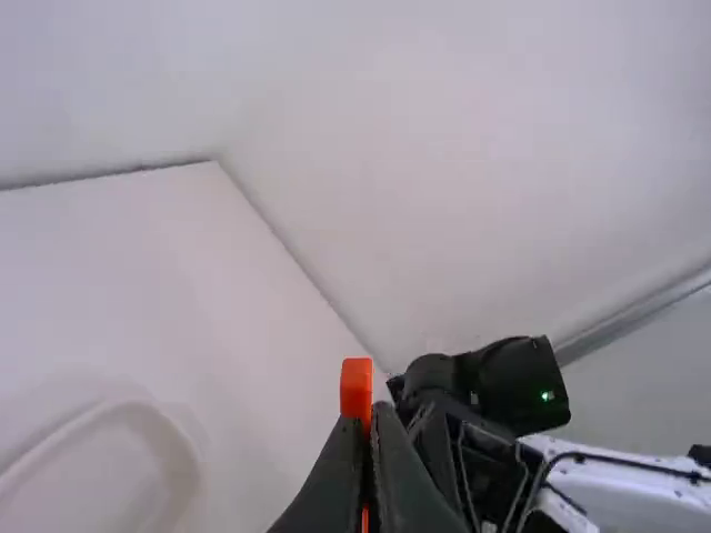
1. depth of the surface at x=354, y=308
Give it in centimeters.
101.2 cm
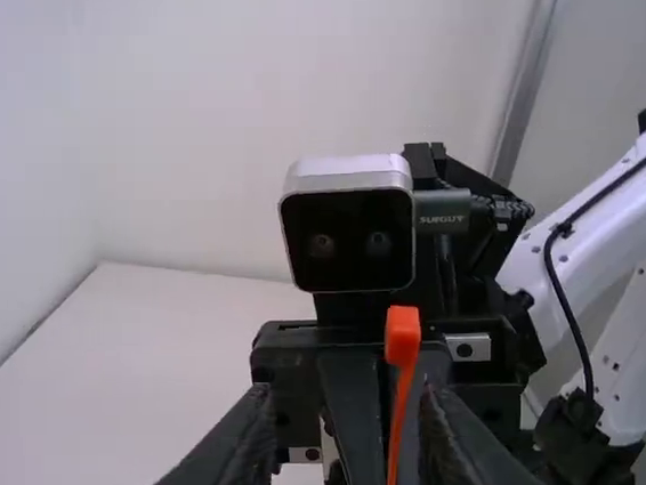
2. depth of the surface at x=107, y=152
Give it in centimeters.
86.9 cm
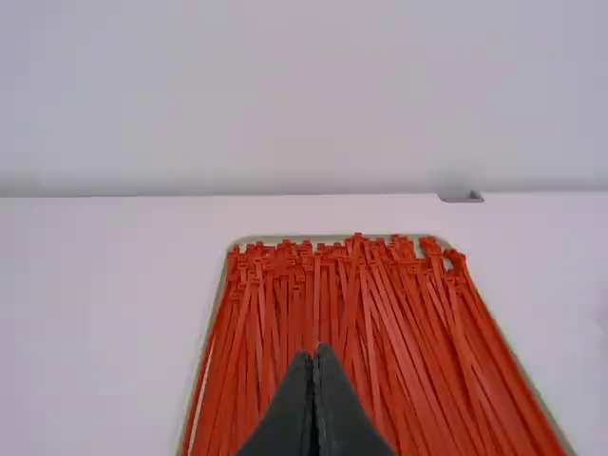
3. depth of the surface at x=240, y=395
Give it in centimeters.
27.5 cm
